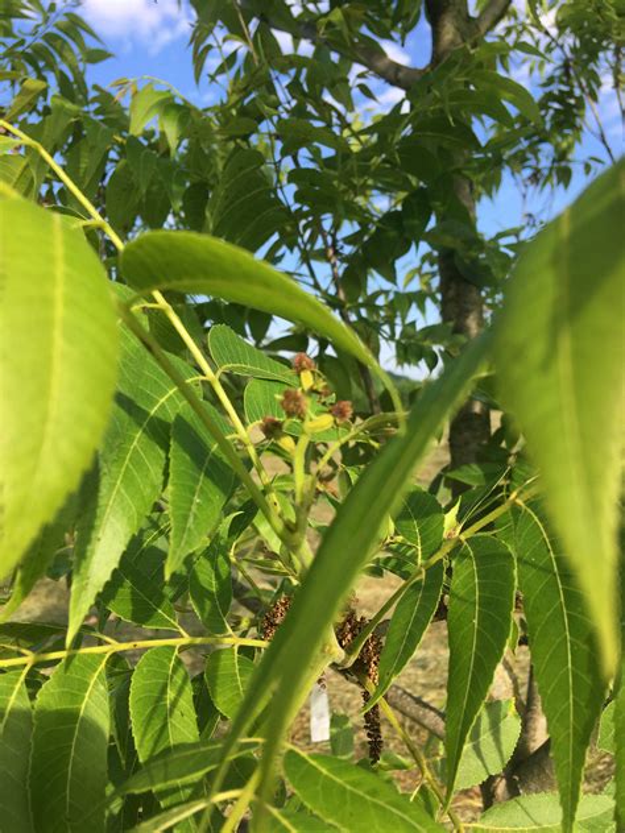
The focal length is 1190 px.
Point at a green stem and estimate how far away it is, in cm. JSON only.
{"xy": [203, 418], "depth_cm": 44.8}
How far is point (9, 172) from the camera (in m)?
0.643
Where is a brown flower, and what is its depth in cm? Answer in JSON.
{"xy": [368, 671], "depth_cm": 59.0}
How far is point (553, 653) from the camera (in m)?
0.488
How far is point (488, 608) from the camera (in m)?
0.514
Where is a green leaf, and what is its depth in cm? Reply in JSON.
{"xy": [347, 555], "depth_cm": 32.9}
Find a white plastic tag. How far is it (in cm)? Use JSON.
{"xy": [319, 715], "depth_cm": 78.8}
